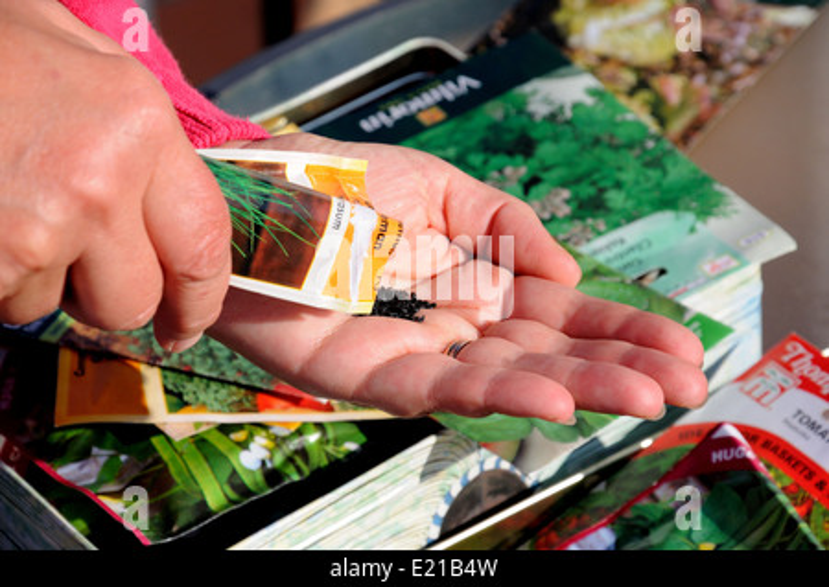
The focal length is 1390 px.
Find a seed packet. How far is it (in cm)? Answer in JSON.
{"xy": [177, 400], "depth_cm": 51.5}
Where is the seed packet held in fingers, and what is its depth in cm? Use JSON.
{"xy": [304, 227], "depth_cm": 45.3}
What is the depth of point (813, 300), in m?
0.569
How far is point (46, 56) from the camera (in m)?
0.383
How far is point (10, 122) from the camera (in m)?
0.374
